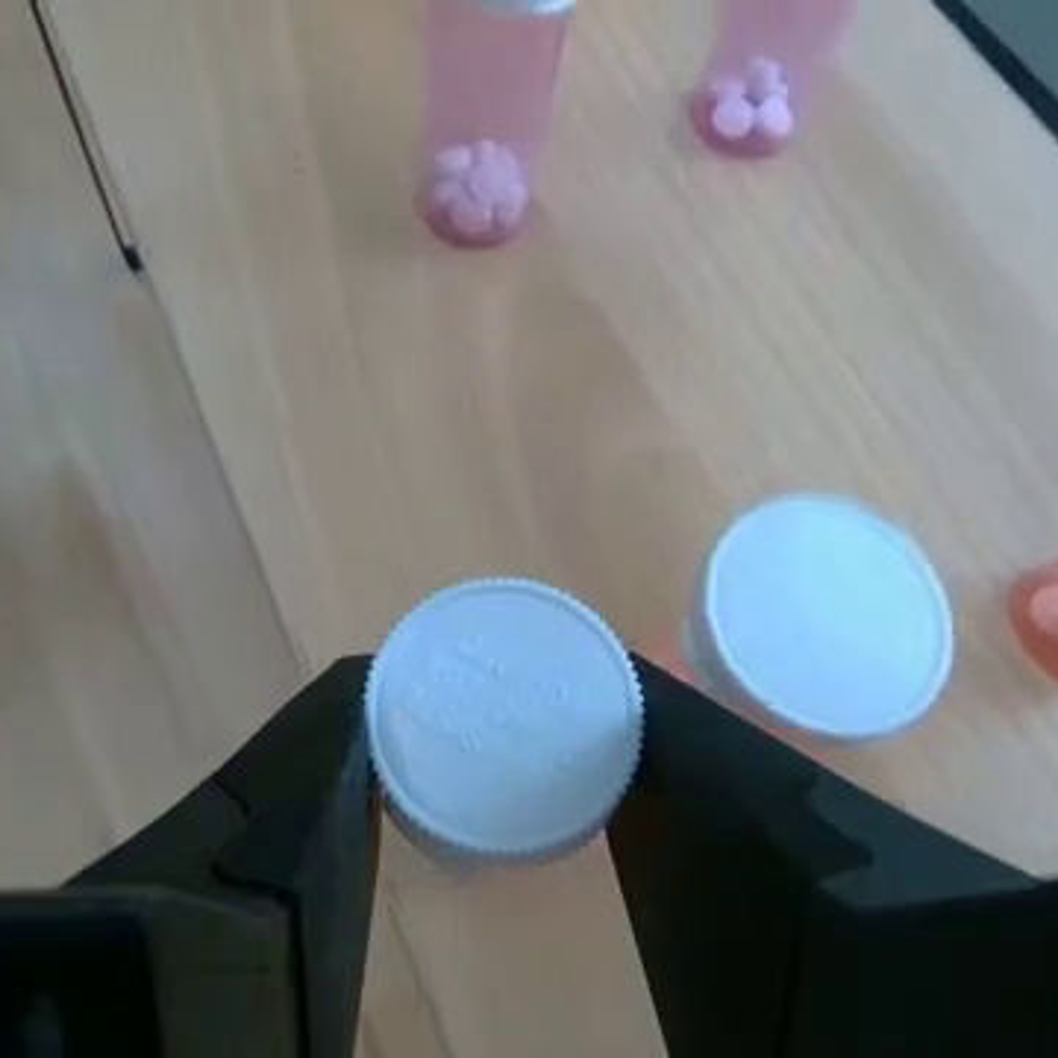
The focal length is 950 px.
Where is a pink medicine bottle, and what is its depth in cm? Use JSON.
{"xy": [783, 72], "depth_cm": 19.3}
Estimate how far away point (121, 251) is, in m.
0.372
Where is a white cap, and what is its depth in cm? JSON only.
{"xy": [501, 706], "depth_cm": 9.0}
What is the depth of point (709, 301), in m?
0.190
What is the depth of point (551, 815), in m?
0.086
